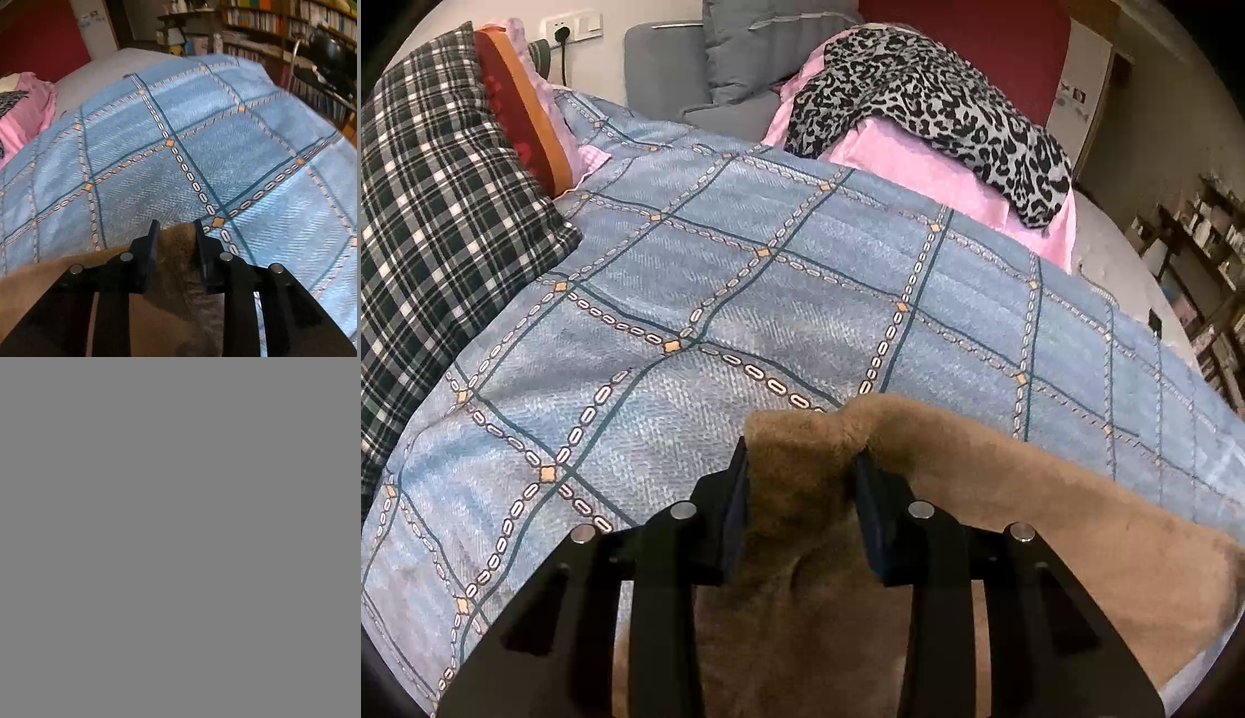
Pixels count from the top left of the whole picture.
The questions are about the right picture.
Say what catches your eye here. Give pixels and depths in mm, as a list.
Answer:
- bed (748,309): 256 mm
- brown pants (996,497): 139 mm

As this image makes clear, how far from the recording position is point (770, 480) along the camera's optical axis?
118 mm

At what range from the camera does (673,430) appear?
0.620 ft

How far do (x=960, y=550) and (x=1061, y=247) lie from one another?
0.849 metres

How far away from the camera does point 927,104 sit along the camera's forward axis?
0.539m

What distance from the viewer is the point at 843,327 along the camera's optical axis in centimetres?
26.1

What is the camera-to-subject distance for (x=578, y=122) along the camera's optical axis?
0.342 m

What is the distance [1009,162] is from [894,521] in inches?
30.43

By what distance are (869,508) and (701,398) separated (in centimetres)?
13.8

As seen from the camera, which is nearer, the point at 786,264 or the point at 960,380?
the point at 960,380

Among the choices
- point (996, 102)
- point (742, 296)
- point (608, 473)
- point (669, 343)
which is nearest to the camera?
point (608, 473)

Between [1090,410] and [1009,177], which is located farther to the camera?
[1009,177]

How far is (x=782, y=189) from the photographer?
34.7cm

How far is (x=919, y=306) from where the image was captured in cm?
28.8

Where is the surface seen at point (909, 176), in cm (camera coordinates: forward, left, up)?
(61.0, -23.2, 39.4)

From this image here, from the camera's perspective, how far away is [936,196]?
24.19 inches

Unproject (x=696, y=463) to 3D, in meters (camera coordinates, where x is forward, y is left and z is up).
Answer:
(0.183, 0.059, -0.057)

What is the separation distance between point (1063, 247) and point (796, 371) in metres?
0.774
